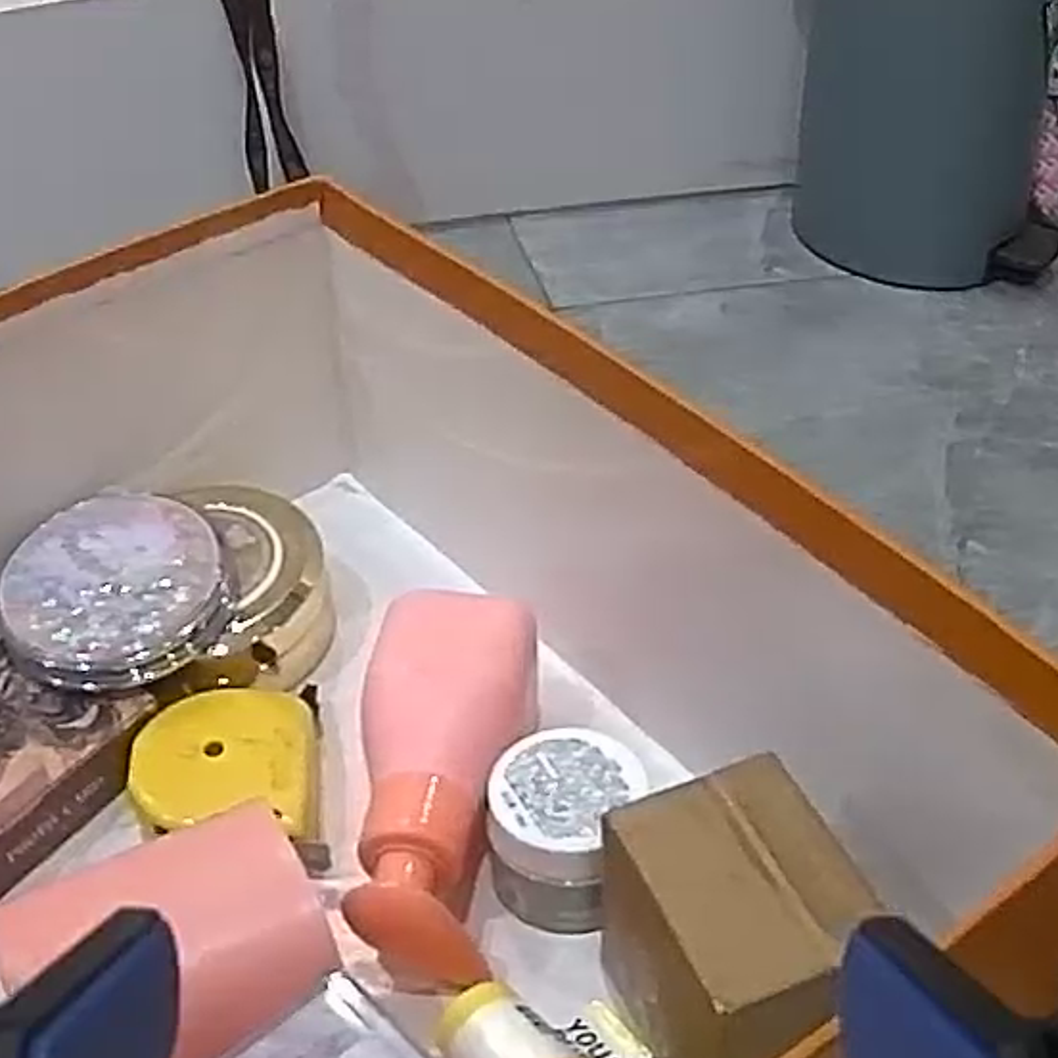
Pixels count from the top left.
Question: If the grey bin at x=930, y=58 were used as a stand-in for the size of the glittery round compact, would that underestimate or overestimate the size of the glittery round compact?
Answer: Overestimate

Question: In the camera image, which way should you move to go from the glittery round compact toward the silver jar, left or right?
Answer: Right

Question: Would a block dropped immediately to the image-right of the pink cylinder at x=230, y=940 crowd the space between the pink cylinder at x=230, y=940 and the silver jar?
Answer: Yes

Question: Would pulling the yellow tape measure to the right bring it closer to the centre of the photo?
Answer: Yes

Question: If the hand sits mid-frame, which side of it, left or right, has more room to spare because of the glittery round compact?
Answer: Right

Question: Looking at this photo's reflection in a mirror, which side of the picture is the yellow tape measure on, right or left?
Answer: Right

